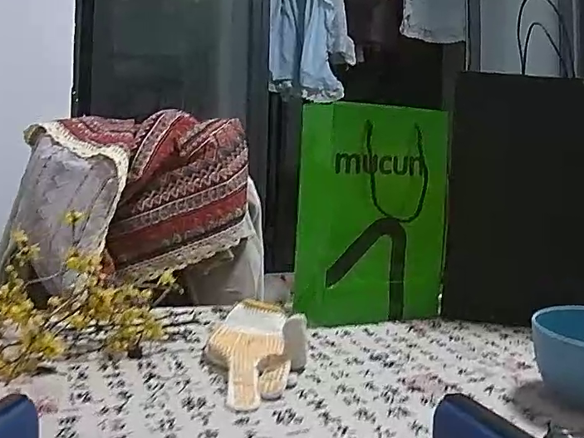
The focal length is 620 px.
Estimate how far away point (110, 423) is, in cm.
48.1
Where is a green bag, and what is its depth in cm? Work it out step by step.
Position in the image: (370, 216)
Endpoints: (298, 213), (444, 218)
Span in the image = sqrt((444 - 298)^2 + (218 - 213)^2) = 146 px
Actual span ≈ 19.4 cm
Distance = focal length * actual span / span in the image = 620 * 19.4 / 146 = 82.4 cm
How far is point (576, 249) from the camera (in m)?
0.727
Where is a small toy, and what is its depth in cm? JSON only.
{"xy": [254, 356], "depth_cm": 60.8}
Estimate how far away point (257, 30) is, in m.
2.259
